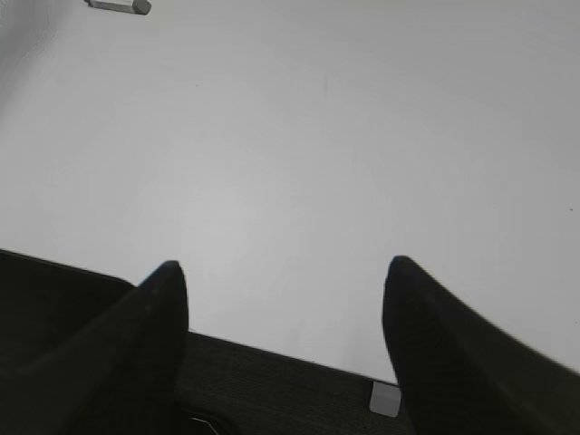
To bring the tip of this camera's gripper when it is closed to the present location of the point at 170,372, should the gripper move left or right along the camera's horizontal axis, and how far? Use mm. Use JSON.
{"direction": "left", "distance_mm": 28}

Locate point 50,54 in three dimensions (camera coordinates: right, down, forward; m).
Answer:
(-0.227, -0.137, 0.421)

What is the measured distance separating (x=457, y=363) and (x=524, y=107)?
1.218ft

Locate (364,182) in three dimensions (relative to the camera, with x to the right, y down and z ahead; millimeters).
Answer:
(59, -15, 357)

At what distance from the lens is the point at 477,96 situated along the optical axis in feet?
1.291

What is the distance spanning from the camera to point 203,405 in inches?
35.07

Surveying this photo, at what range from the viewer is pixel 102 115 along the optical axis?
389 millimetres

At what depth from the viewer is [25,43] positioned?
42.7 cm

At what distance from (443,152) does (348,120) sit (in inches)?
3.28

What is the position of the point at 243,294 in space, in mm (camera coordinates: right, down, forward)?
(-35, 67, 319)

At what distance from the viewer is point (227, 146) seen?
0.374m

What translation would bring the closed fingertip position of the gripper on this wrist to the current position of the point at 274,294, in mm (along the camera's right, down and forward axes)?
(-12, 41, 198)

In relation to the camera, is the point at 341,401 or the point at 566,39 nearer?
the point at 566,39

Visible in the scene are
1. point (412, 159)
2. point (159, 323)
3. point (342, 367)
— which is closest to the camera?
point (159, 323)

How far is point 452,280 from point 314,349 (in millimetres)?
111

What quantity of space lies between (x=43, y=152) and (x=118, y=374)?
13.88 inches

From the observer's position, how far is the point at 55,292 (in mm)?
1018

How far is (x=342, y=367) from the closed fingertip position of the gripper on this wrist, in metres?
0.199

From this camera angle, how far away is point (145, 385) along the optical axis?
9.0 centimetres

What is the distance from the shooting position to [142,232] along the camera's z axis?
0.341 meters

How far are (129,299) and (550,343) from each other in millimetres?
303

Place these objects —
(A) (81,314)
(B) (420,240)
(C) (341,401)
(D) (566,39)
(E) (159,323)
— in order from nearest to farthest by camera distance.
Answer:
(E) (159,323), (B) (420,240), (D) (566,39), (C) (341,401), (A) (81,314)

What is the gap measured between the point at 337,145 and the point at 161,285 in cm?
28.8

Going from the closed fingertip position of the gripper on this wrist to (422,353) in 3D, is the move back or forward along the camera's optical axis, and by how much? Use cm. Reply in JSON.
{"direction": "back", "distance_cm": 2.7}

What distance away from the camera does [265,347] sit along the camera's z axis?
30.3 centimetres

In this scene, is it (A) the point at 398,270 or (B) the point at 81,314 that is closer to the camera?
(A) the point at 398,270
